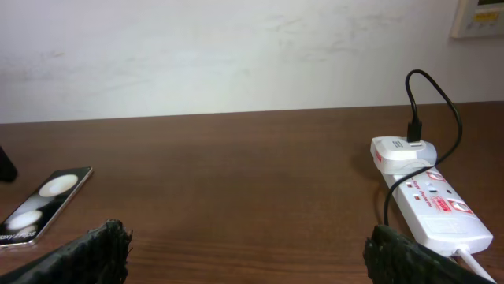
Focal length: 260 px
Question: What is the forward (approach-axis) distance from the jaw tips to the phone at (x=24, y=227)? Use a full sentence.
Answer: The phone at (x=24, y=227) lies ahead of the gripper tips, along the gripper axis, by 18.9 cm.

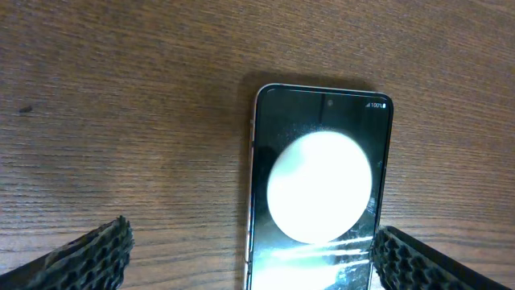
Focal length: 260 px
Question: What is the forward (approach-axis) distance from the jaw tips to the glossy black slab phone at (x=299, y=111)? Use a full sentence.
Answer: The glossy black slab phone at (x=299, y=111) lies ahead of the gripper tips, along the gripper axis, by 4.4 cm.

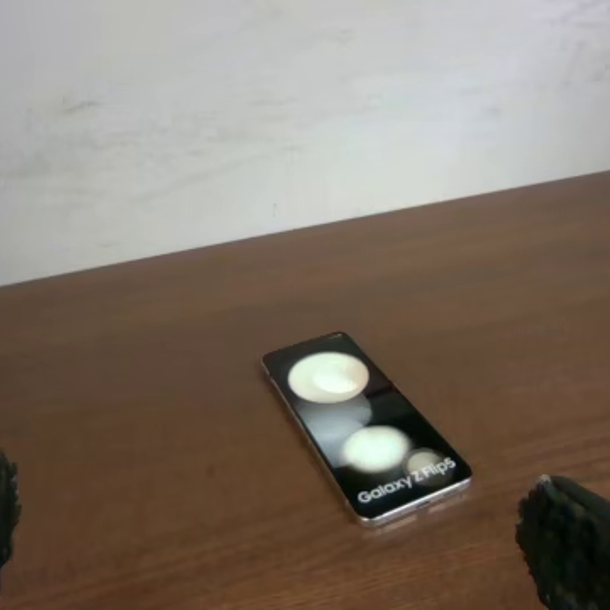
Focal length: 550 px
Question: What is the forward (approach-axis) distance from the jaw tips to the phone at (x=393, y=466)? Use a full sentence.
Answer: The phone at (x=393, y=466) lies ahead of the gripper tips, along the gripper axis, by 16.9 cm.

